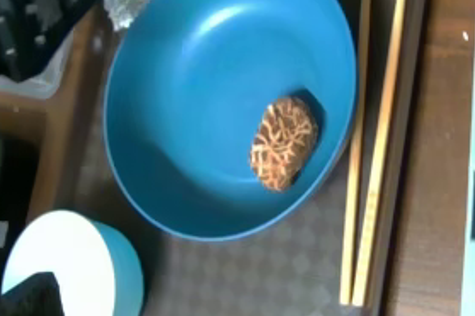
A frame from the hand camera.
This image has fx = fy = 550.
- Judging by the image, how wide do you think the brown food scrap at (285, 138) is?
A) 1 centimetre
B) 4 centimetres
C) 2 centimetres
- B) 4 centimetres
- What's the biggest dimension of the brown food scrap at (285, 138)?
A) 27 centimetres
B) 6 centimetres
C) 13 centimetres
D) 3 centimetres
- B) 6 centimetres
